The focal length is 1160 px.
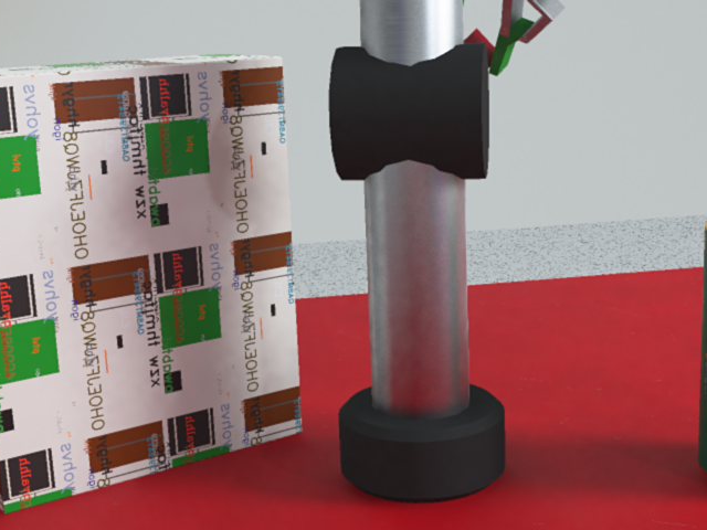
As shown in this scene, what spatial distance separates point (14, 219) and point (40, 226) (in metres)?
0.012

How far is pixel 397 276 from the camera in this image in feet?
1.689

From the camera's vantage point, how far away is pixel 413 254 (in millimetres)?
510

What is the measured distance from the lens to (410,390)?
1.723ft

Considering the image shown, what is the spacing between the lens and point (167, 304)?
558 millimetres

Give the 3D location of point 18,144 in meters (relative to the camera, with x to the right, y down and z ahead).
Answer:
(-0.145, -0.052, 0.505)

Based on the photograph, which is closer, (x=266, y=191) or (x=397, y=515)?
(x=397, y=515)

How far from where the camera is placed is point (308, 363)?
2.390 feet

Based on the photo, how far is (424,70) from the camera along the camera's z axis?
1.614 ft

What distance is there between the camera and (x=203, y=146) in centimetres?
55.4

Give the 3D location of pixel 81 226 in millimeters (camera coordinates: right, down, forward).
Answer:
(-123, -17, 527)

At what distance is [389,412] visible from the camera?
0.533 meters

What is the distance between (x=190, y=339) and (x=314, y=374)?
153mm

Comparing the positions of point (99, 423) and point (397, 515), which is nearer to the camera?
point (397, 515)

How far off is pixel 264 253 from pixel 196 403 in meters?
0.082

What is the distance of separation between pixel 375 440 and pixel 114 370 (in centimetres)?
12.8

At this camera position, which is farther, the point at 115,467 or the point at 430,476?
the point at 115,467
